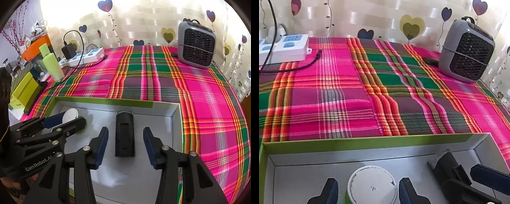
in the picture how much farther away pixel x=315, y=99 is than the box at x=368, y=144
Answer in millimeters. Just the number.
63

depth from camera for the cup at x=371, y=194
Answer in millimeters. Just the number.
94

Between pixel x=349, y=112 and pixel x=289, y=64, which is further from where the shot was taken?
pixel x=289, y=64

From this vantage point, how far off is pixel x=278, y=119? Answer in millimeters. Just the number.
155

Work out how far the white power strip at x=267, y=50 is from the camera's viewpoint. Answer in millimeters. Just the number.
225

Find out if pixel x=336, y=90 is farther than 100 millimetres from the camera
Yes

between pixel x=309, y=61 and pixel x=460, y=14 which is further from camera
pixel x=460, y=14

